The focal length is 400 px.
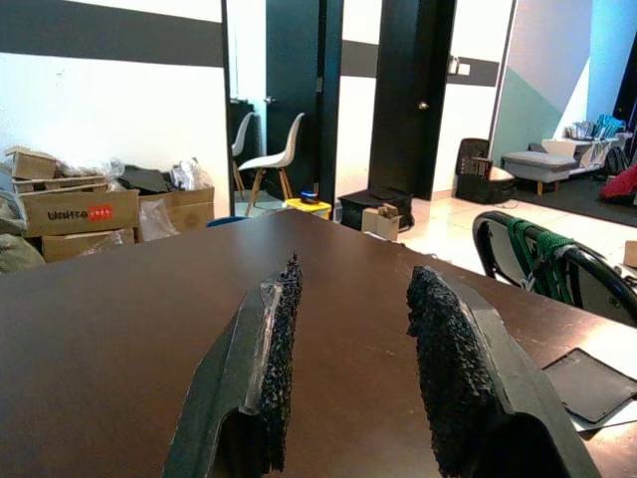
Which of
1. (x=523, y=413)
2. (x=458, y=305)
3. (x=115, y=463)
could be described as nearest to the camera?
(x=523, y=413)

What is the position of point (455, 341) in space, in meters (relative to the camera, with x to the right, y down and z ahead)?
(0.028, 0.022, 0.083)

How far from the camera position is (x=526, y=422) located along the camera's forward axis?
6.6 centimetres

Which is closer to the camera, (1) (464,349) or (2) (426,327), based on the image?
(1) (464,349)

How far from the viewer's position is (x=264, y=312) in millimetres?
87

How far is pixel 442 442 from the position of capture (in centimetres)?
8.1

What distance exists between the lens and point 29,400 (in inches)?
13.80

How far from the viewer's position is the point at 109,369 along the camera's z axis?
0.391 meters

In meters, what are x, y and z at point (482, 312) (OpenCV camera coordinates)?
(0.035, 0.017, 0.088)

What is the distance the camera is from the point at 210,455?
0.065m

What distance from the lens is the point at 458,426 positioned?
75 mm

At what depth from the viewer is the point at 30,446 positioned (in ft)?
1.014

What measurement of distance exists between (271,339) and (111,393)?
353 millimetres

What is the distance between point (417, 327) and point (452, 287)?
0.019m

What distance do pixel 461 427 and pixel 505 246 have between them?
33.72 inches

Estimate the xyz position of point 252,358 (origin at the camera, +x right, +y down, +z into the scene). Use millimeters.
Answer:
(-13, 23, 75)

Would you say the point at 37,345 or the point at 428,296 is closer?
the point at 428,296

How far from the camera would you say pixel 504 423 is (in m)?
0.068

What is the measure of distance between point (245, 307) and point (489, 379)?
5.0cm

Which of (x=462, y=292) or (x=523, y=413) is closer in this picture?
(x=523, y=413)

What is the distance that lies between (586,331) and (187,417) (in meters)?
0.563

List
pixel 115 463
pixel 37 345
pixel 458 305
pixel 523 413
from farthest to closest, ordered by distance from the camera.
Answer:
pixel 37 345, pixel 115 463, pixel 458 305, pixel 523 413

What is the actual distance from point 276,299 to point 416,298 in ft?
0.140
